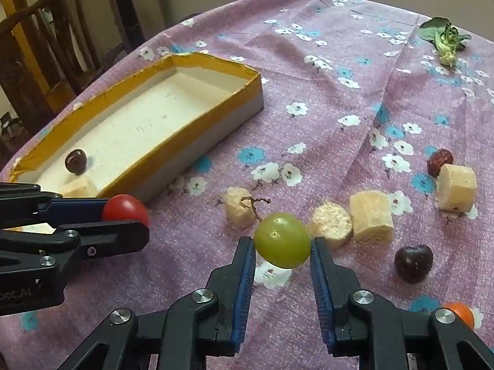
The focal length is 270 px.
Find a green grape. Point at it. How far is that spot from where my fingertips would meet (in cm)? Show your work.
Where the fingertips would meet: at (281, 249), depth: about 12.9 cm
Green grape: at (282, 240), depth: about 11.2 cm
Ahead = object depth - fingertip depth = 11.2 - 12.9 = -1.7 cm
Right of the fingertips: about 0.0 cm
Down from the fingertips: about -0.9 cm
Straight-line distance = sqrt(ahead^2 + right^2 + down^2) = sqrt((-1.7)^2 + 0.0^2 + (-0.9)^2) = 1.9 cm
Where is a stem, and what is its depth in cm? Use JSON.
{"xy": [253, 201], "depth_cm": 21.2}
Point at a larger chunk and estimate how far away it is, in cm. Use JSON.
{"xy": [455, 188], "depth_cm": 17.6}
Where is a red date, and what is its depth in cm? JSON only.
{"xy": [440, 161], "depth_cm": 21.2}
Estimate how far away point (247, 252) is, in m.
0.108
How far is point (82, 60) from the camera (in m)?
1.426
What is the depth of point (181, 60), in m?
0.349
